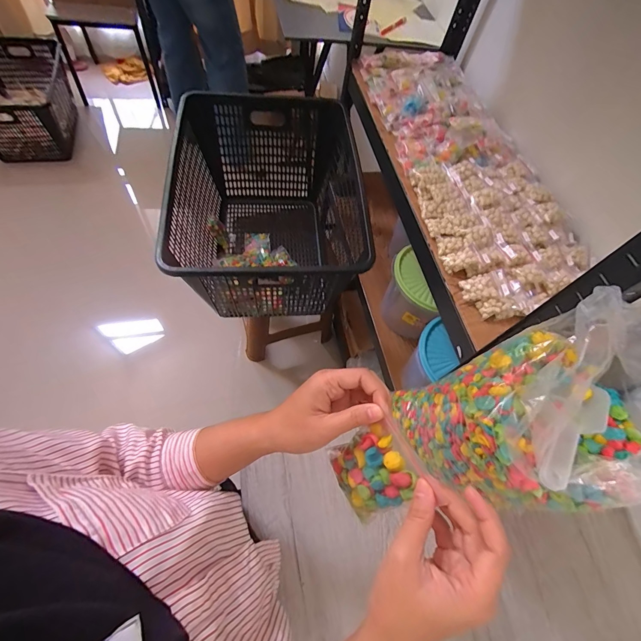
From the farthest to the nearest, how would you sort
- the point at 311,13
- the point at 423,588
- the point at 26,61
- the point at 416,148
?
the point at 26,61
the point at 311,13
the point at 416,148
the point at 423,588

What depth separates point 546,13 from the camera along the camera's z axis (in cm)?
80.2

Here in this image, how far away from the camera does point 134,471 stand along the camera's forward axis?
30.9cm

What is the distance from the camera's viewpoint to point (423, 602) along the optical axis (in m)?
0.21

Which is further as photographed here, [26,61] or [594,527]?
[26,61]

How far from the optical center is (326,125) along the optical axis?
3.382 feet

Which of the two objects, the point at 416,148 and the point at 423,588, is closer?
the point at 423,588

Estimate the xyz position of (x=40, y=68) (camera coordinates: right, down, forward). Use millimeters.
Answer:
(-1515, -1364, 1815)

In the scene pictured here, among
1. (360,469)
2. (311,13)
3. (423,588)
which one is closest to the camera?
(423,588)

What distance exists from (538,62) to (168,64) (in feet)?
6.67

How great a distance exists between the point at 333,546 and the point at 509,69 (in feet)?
3.78

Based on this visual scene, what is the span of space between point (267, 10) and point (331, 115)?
5.812ft

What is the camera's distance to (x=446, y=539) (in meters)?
0.25

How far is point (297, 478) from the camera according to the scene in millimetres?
500

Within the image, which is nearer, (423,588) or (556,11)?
(423,588)

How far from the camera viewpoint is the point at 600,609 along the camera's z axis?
0.47m

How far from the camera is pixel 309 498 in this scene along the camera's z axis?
1.613 feet

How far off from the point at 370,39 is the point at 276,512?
1.19 metres

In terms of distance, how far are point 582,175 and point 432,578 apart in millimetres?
978

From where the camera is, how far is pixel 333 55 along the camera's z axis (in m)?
2.18

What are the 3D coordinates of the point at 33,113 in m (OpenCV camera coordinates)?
(-1.292, -0.932, 1.508)

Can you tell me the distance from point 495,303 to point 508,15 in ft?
2.73

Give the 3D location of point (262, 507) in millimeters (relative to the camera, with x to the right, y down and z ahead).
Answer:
(-82, 263, 473)
